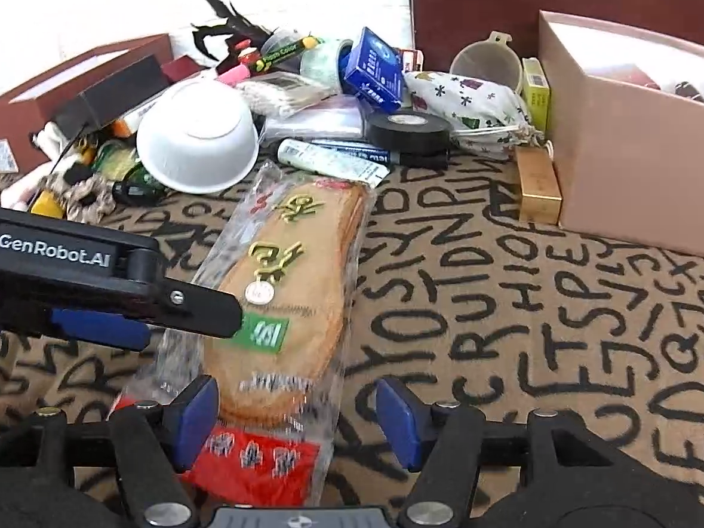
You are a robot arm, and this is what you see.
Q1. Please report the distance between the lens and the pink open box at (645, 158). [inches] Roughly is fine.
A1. 9 inches

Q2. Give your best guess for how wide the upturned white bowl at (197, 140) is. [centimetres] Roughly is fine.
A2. 11 centimetres

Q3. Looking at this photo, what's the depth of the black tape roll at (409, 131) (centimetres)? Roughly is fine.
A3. 36 centimetres

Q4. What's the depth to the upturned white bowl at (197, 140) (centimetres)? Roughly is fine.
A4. 35 centimetres

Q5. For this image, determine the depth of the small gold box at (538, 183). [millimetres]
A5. 294 millimetres

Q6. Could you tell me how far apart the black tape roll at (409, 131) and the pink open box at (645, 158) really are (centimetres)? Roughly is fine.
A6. 20 centimetres

